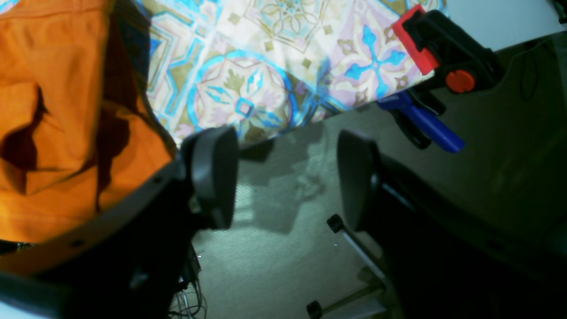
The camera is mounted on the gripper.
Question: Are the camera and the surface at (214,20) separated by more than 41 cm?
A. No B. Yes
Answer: A

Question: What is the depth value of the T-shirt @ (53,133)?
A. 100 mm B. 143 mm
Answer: B

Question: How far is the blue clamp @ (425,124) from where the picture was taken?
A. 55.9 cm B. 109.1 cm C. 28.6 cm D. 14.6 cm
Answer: C

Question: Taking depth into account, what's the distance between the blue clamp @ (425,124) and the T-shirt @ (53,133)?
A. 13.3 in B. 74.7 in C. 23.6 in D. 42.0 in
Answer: A

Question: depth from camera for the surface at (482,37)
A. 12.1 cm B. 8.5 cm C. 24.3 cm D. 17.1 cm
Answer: C

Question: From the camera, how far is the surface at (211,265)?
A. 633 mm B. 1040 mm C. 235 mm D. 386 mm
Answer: B

